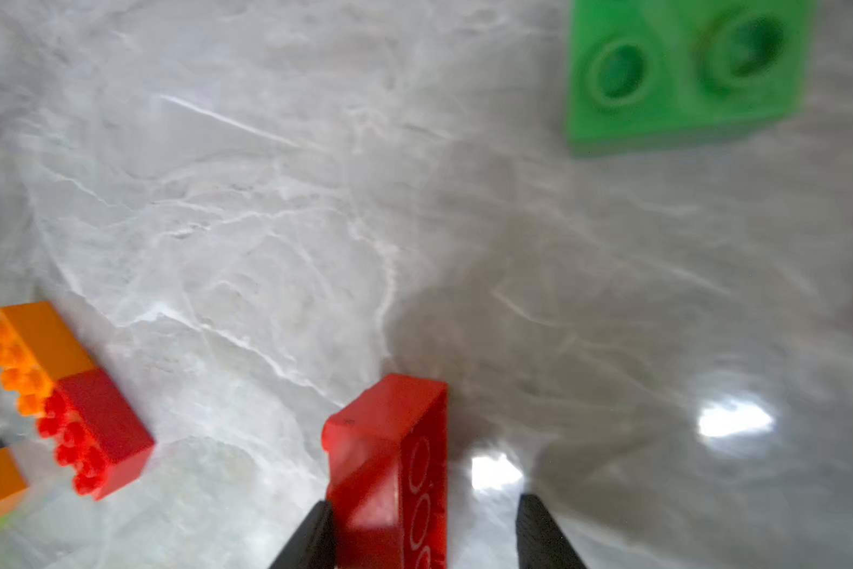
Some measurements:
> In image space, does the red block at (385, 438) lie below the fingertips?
no
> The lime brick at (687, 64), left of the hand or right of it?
right
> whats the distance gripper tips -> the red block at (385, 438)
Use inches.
about 1.1 inches
